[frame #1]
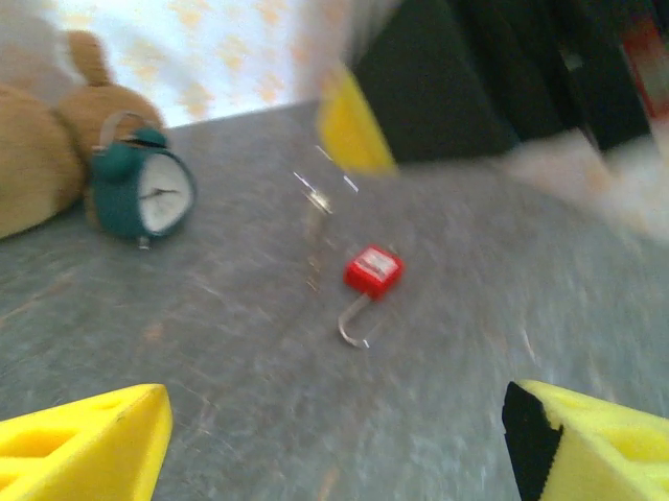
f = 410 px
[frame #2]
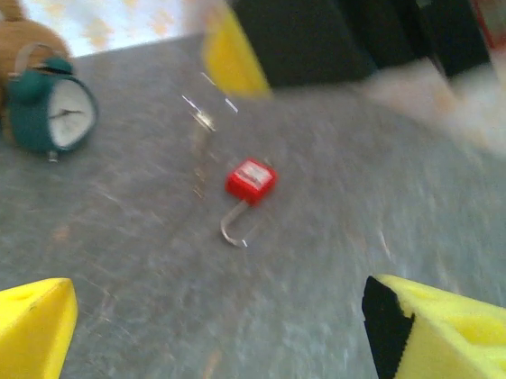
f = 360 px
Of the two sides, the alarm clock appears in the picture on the left.
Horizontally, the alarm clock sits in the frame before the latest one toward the left.
